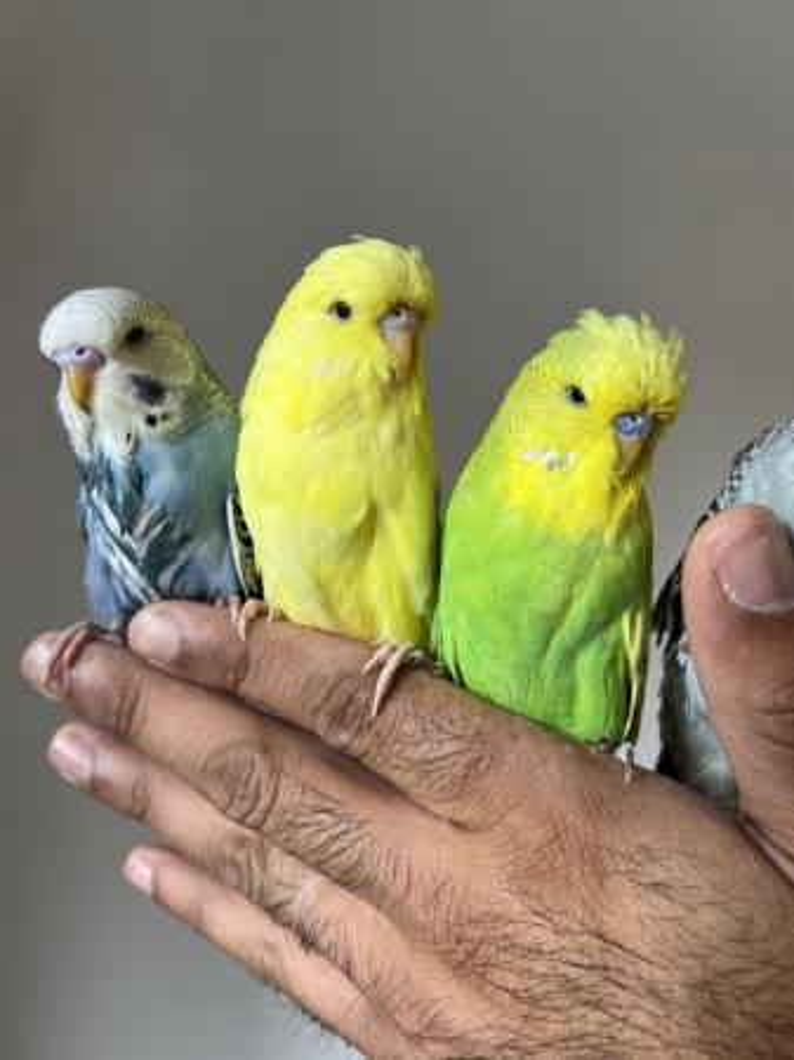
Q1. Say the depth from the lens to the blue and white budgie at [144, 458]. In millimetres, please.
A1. 454 mm.

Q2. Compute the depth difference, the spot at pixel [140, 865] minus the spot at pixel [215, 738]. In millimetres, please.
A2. 125 mm.

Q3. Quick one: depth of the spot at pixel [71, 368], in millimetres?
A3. 450 mm.

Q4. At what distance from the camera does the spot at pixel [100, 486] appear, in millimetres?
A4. 459 mm.

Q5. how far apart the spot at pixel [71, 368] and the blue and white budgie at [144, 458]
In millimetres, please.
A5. 27 mm.

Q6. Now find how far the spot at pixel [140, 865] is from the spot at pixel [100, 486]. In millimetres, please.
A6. 186 mm.

